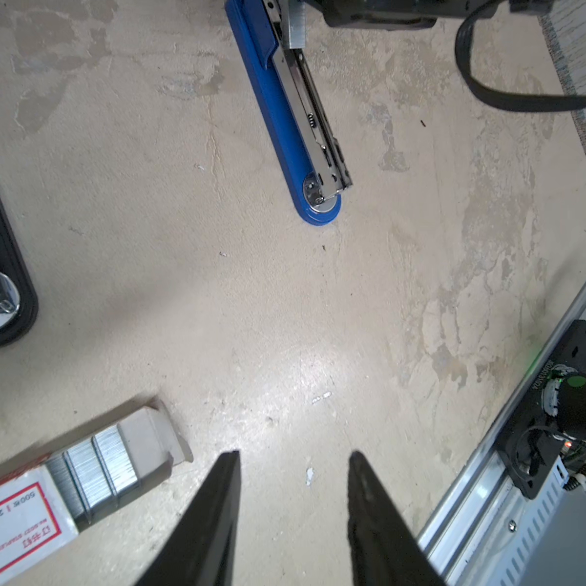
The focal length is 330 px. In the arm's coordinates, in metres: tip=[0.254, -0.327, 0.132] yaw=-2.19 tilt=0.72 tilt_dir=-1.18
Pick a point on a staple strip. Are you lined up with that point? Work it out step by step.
Staple strip: pixel (296, 25)
Where the gripper would land if lowered straight down: (206, 396)
Offset right in the image ≈ 0.032 m
Offset up in the image ≈ 0.196 m
Image right, in the arm's axes = (cos(yaw), sin(yaw)) = (cos(-2.19), sin(-2.19)) = (-0.580, -0.814)
Image up, in the arm's axes = (-sin(yaw), cos(yaw)) = (0.814, -0.580)
Move = offset right · image right + offset up · image up = 0.032 · (-0.580, -0.814) + 0.196 · (0.814, -0.580) = (0.141, -0.140) m
Goal = tip + move = (0.254, -0.327) + (0.141, -0.140) = (0.395, -0.467) m
Distance to move = √(0.141² + (-0.140)²) = 0.199 m
Lined up (within 0.02 m)? 0.199 ≥ 0.02, so no
